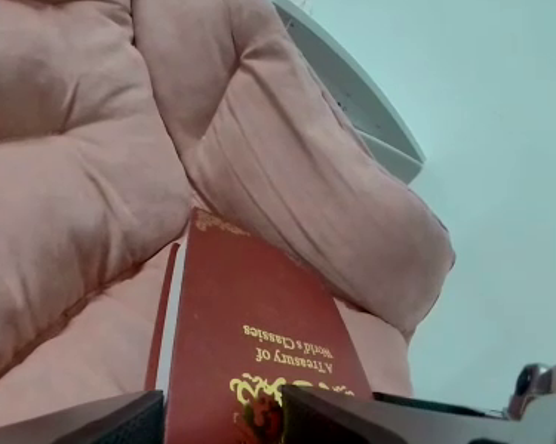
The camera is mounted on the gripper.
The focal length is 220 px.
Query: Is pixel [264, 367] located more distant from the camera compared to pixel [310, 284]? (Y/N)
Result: N
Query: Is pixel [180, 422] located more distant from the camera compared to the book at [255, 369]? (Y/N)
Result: N
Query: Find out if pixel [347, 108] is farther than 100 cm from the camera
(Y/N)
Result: N
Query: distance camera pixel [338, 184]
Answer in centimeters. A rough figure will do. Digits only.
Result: 25
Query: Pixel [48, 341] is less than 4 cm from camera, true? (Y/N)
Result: N
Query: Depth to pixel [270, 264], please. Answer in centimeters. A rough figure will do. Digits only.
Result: 15
